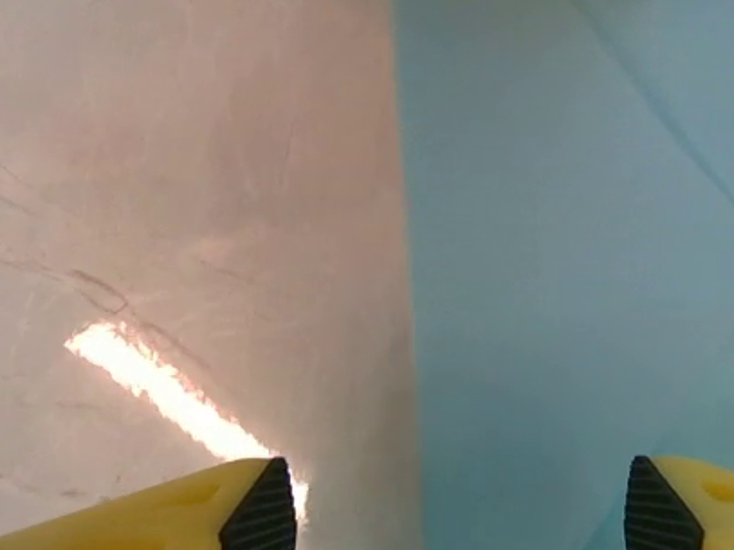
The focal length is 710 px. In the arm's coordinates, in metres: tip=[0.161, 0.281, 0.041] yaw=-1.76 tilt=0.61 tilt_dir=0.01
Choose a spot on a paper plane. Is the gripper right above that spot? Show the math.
Paper plane: at (601, 242)
Going straight down, the gripper lands at: (482, 452)
Error right in the image ≈ 0.021 m
Error up in the image ≈ 0.035 m
Image right, in the arm's axes = (cos(yaw), sin(yaw)) = (cos(-1.76), sin(-1.76)) = (-0.188, -0.982)
Image up, in the arm's axes = (-sin(yaw), cos(yaw)) = (0.982, -0.188)
Move = error right × image right + error up × image up = 0.021 × (-0.188, -0.982) + 0.035 × (0.982, -0.188) = (0.030, -0.027) m
Goal = tip + move = (0.161, 0.281) + (0.030, -0.027) = (0.191, 0.254) m
Distance to move = √(0.030² + (-0.027)²) = 0.040 m
Lined up (within 0.02 m)? 0.040 ≥ 0.02, so no
